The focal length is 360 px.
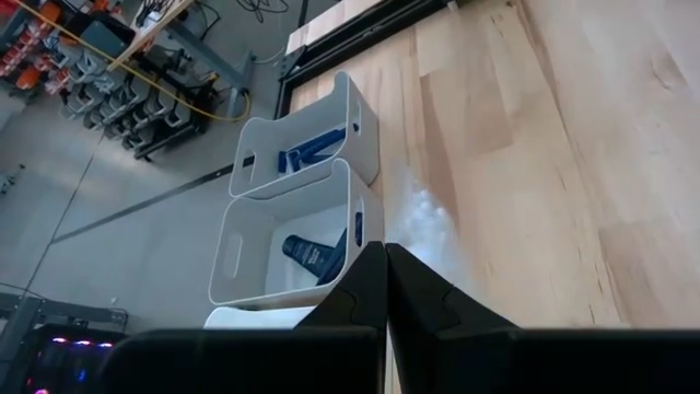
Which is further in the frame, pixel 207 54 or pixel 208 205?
pixel 207 54

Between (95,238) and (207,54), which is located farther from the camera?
(95,238)

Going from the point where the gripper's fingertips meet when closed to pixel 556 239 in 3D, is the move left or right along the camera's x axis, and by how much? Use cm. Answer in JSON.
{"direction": "right", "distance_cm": 16.2}

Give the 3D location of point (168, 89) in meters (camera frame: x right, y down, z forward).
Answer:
(-1.365, -0.825, 2.610)

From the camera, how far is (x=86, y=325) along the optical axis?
6.746ft

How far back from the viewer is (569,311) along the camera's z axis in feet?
0.887

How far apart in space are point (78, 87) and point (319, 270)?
2912 millimetres

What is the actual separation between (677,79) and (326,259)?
1.210 feet

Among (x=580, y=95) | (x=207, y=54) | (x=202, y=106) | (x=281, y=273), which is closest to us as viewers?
(x=580, y=95)

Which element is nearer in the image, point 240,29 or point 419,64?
point 419,64

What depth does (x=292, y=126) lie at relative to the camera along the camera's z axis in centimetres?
53.1

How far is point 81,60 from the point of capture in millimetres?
2200

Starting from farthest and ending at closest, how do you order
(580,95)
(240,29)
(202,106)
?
(240,29) → (202,106) → (580,95)

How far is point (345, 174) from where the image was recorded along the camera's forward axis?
395mm

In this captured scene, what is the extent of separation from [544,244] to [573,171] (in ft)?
0.238

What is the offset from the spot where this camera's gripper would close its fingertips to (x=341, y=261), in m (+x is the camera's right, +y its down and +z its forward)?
(-0.022, 0.047, 0.275)

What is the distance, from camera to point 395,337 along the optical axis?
0.088 m

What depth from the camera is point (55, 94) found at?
8.575ft

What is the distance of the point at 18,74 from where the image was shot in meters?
2.606

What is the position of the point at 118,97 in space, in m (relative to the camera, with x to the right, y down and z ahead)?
(-1.664, -0.727, 2.491)

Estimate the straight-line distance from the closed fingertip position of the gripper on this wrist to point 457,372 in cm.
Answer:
6.1

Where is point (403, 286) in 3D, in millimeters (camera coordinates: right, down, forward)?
(11, 19, 77)

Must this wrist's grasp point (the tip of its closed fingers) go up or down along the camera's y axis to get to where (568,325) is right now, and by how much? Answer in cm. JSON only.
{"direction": "down", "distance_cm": 7.6}

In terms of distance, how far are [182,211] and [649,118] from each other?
259.4cm

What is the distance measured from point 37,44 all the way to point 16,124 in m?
4.434

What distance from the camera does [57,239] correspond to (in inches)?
146.83

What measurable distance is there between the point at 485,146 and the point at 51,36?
281.5 cm
